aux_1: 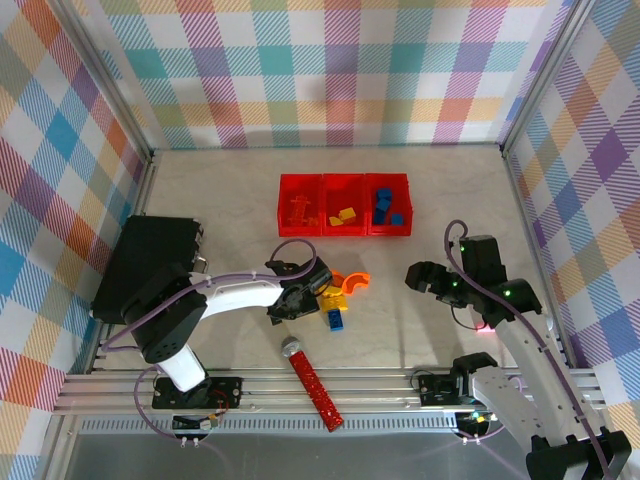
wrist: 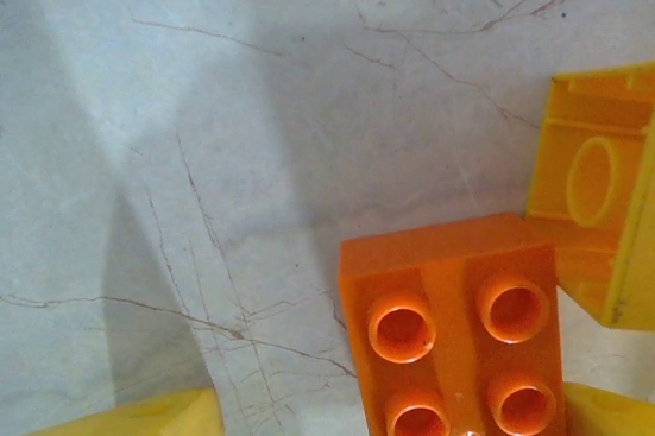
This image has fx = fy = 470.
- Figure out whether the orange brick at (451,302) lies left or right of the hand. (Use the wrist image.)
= right
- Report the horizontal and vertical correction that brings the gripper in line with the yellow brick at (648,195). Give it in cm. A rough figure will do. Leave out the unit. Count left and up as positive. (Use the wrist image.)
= -3, 5
